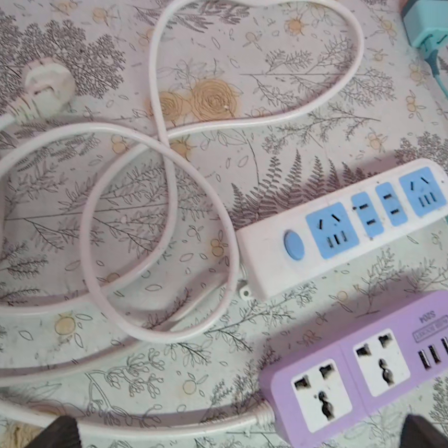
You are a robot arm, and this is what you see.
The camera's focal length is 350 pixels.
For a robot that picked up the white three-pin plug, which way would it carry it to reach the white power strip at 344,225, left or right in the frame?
Right
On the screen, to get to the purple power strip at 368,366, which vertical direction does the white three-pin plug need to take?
Down
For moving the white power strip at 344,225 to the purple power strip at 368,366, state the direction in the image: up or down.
Down
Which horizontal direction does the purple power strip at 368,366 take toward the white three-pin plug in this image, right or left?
Left
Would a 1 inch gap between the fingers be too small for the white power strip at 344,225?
Yes
